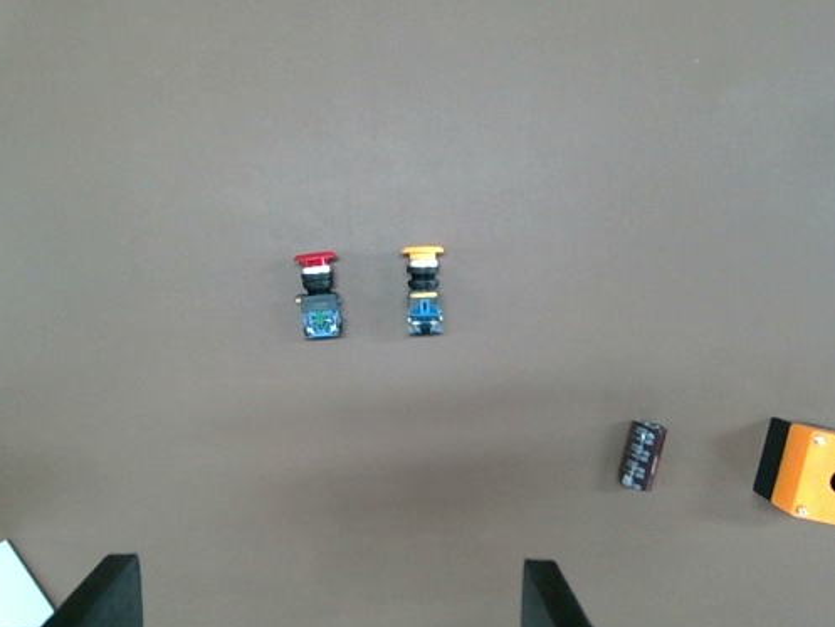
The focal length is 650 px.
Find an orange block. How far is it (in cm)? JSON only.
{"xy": [822, 474], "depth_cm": 56.4}
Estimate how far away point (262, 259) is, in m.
0.62
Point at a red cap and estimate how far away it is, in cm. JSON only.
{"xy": [311, 259], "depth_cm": 58.4}
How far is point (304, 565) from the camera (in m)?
0.65
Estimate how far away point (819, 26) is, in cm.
58.4
